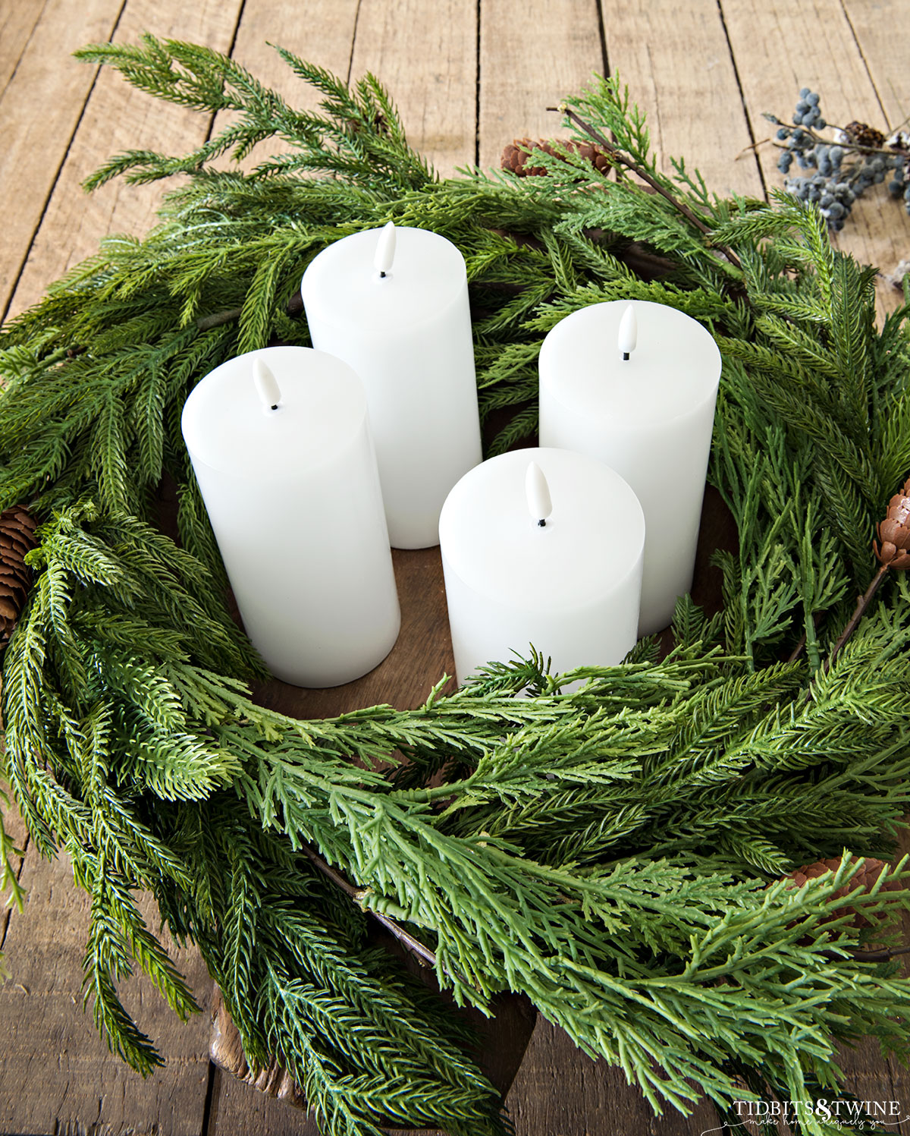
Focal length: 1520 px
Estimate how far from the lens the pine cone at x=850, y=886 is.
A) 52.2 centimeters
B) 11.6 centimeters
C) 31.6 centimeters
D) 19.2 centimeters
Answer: A
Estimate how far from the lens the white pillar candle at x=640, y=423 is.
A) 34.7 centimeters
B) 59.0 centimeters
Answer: B
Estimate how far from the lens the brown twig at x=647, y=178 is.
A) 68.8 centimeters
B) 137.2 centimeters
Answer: A
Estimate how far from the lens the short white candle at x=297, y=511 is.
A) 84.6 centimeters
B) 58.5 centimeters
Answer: B
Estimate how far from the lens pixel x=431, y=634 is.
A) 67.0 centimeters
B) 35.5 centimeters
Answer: A
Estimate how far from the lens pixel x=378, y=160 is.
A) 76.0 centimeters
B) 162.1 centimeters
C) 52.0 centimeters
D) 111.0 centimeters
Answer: A
